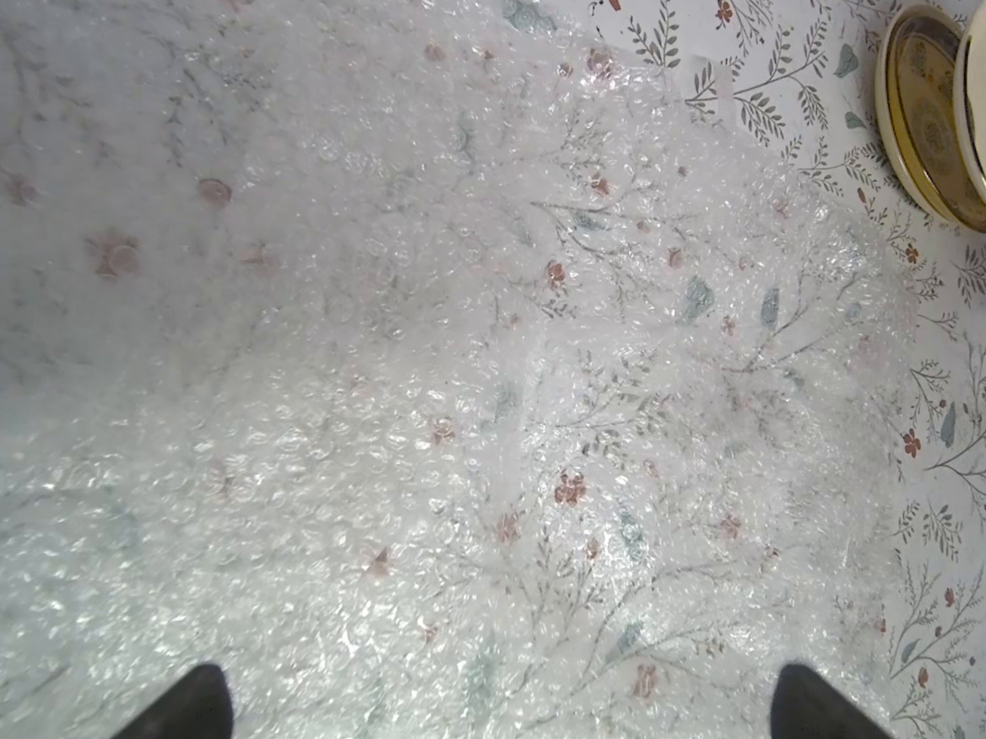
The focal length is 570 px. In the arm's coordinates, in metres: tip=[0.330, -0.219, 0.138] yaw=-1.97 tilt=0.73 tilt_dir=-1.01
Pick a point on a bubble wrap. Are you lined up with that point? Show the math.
Bubble wrap: pixel (439, 353)
Spot straight below the gripper: (350, 556)
Error right in the image ≈ 0.033 m
Error up in the image ≈ 0.073 m
Image right, in the arm's axes = (cos(yaw), sin(yaw)) = (cos(-1.97), sin(-1.97)) = (-0.389, -0.921)
Image up, in the arm's axes = (-sin(yaw), cos(yaw)) = (0.921, -0.389)
Move = error right × image right + error up × image up = 0.033 × (-0.389, -0.921) + 0.073 × (0.921, -0.389) = (0.054, -0.059) m
Target = tip + move = (0.330, -0.219) + (0.054, -0.059) = (0.384, -0.278) m
Length of the move = √(0.054² + (-0.059)²) = 0.080 m
Lined up (within 0.02 m)? 0.080 ≥ 0.02, so no
